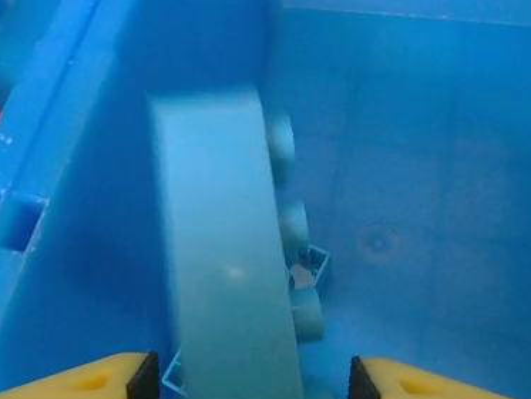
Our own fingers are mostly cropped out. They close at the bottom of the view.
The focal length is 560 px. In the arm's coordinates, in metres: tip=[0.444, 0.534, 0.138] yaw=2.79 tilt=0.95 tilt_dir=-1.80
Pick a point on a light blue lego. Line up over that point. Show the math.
Light blue lego: pixel (228, 309)
Where the gripper would land: (254, 381)
Error right in the picture ≈ -0.001 m
Error up in the picture ≈ 0.007 m
Picture right, in the arm's axes = (cos(yaw), sin(yaw)) = (cos(2.79), sin(2.79)) = (-0.939, 0.344)
Picture up, in the arm's axes = (-sin(yaw), cos(yaw)) = (-0.344, -0.939)
Move = error right · picture right + error up · picture up = -0.001 · (-0.939, 0.344) + 0.007 · (-0.344, -0.939) = (-0.001, -0.007) m
Target = tip + move = (0.444, 0.534) + (-0.001, -0.007) = (0.443, 0.527) m
Length of the move = √((-0.001)² + (-0.007)²) = 0.007 m
Lined up already (within 0.02 m)? 0.007 < 0.02, so yes
